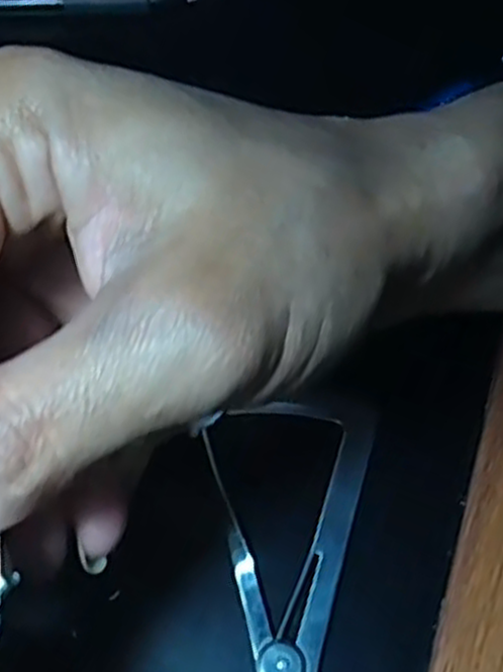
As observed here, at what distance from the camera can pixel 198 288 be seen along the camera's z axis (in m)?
0.122

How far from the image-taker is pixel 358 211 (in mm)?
145

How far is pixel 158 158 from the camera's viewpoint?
0.134 metres

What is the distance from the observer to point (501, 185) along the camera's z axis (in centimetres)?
17.2

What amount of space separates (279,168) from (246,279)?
1.05 inches

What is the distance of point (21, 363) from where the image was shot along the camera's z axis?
0.126 meters

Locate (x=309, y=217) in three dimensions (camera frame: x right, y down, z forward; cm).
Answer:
(1.0, -2.0, 13.8)

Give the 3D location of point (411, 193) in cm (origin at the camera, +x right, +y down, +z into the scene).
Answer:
(3.0, -2.8, 15.6)

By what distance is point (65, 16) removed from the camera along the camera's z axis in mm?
331

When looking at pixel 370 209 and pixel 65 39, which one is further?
pixel 65 39

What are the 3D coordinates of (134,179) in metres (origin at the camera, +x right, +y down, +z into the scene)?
(-0.020, -0.027, 0.135)

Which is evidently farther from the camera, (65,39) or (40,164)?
(65,39)

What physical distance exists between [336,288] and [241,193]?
0.023 meters

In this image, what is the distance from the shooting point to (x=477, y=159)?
6.69 inches

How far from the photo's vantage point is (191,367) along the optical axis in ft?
0.396

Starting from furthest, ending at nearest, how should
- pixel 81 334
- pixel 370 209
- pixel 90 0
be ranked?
pixel 90 0, pixel 370 209, pixel 81 334

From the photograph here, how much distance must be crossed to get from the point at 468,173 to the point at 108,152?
0.248 ft

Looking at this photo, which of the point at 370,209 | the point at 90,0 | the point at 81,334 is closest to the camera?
the point at 81,334

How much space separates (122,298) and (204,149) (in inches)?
1.29

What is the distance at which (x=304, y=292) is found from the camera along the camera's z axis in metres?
0.133

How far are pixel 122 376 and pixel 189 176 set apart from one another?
0.038 m
